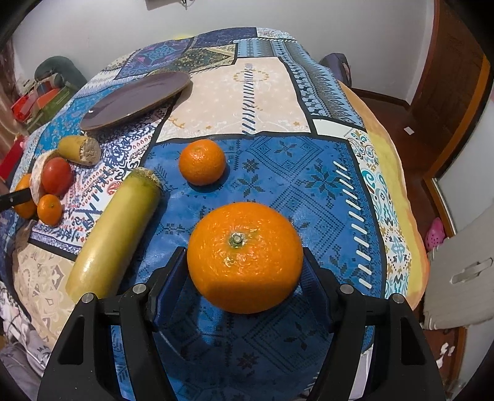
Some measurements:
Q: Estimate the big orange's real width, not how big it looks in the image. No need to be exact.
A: 6 centimetres
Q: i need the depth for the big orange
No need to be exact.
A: 8 centimetres
